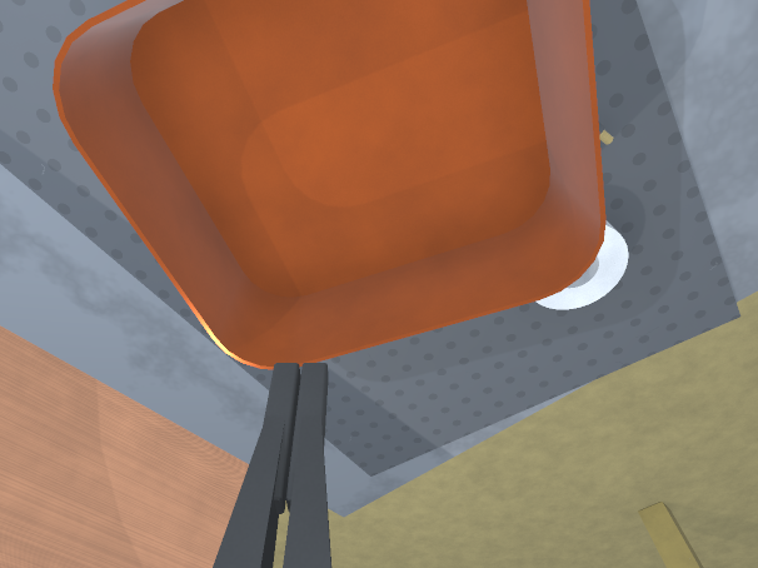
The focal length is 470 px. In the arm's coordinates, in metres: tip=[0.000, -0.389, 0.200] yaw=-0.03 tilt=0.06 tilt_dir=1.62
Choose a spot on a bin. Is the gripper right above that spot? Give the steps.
Bin: at (344, 159)
Spot straight below the gripper: (333, 153)
Gap right in the picture ~ 0.007 m
Gap up in the picture ~ -0.004 m
Picture right, in the arm's axes = (cos(yaw), sin(yaw)) = (cos(-0.03), sin(-0.03)) = (1.000, -0.030)
Picture up, in the arm's axes = (-sin(yaw), cos(yaw)) = (0.030, 1.000)
Move = gap right * picture right + gap up * picture up = 0.007 * (1.000, -0.030) + (-0.004) * (0.030, 1.000) = (0.007, -0.004) m
Goal = tip + move = (0.000, -0.389) + (0.007, -0.004) = (0.007, -0.393) m
Distance to move = sqrt(0.007**2 + (-0.004)**2) = 0.008 m
Lined up (within 0.02 m)? 0.008 < 0.02, so yes
